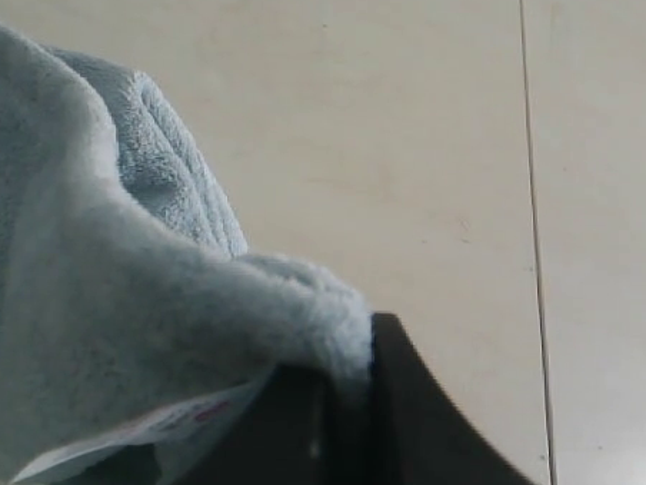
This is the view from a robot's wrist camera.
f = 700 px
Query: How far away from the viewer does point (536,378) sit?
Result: 44.8 cm
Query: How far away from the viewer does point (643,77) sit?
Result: 65.3 cm
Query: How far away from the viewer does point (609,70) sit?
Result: 62.3 cm
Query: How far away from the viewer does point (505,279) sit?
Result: 46.0 cm
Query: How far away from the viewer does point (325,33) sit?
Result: 44.0 cm
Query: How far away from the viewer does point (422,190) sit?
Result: 44.5 cm
